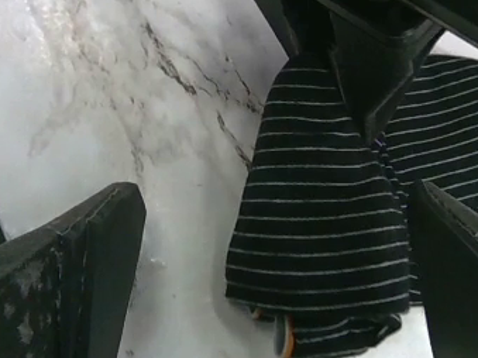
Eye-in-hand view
The scene depth at the striped cloth at (317,261) is 15.7 cm.
The side-to-side move that centers the gripper on the striped cloth at (317,261) is 1.2 cm right.
